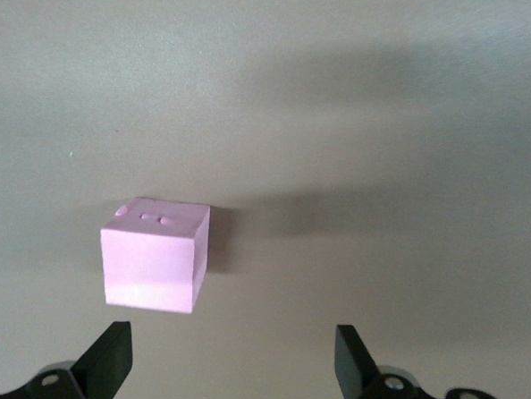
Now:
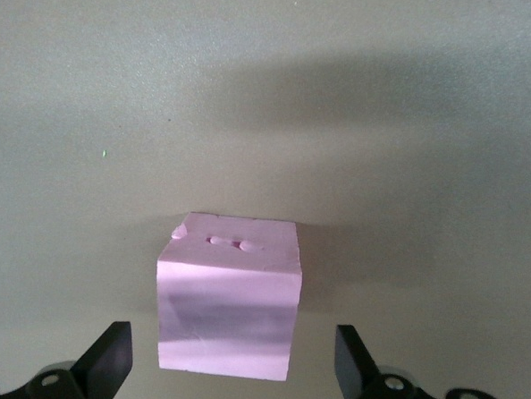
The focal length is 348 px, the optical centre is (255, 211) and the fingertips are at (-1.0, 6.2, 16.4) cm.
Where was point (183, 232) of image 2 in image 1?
[124, 211]
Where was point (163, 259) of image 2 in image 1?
[104, 228]
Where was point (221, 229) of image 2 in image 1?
[152, 209]
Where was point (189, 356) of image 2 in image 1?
[125, 295]
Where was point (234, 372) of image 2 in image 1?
[156, 306]
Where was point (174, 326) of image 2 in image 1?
[114, 275]
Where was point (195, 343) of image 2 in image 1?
[129, 285]
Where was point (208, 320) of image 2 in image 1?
[137, 270]
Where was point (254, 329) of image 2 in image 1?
[167, 275]
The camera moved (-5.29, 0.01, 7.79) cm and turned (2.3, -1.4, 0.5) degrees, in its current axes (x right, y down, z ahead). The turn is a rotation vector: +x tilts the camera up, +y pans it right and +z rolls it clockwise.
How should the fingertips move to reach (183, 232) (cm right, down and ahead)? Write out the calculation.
Match in image 1: (124, 211)
Lens distortion: small
Corrected for the turn = (124, 211) rotated by (-2.3, 1.4, -0.5) degrees = (134, 226)
Parallax in x = 134 - 183 = -49 px
Pixels from centre = 134 - 255 = -121 px
Depth = (focal length * move right - pixels from centre * move ahead) / parallax = (348 * (-5.29) - (-121) * 7.79) / (-49) = (-1840.92 - (-942.59)) / (-49) = -898.33 / (-49) = 18.3 cm
Right of the camera = (x - centre x) * depth / focal length = (183 - 255) * 18.3 / 348 = -3.8 cm
Down from the camera = (y - centre y) * depth / focal length = (232 - 211) * 18.3 / 348 = 1.1 cm
From the fingertips = (right, down, depth) - fingertips = (-3.8, 1.1, 18.3) - (-1.0, 6.2, 16.4) = (-2.8, -5.1, 1.9) cm
Between the fingers? no
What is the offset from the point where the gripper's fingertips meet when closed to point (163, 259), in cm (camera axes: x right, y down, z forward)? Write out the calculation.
Match in image 1: (104, 228)
Lens distortion: small
Corrected for the turn = (104, 228) rotated by (-2.3, 1.4, -0.5) degrees = (114, 243)
Parallax in x = 114 - 163 = -49 px
Pixels from centre = 114 - 255 = -141 px
Depth = (focal length * move right - pixels from centre * move ahead) / parallax = (348 * (-5.29) - (-141) * 7.79) / (-49) = (-1840.92 - (-1098.39)) / (-49) = -742.53 / (-49) = 15.2 cm
Right of the camera = (x - centre x) * depth / focal length = (163 - 255) * 15.2 / 348 = -4.0 cm
Down from the camera = (y - centre y) * depth / focal length = (259 - 211) * 15.2 / 348 = 2.1 cm
From the fingertips = (right, down, depth) - fingertips = (-4.0, 2.1, 15.2) - (-1.0, 6.2, 16.4) = (-3.0, -4.1, -1.2) cm
Between the fingers? no
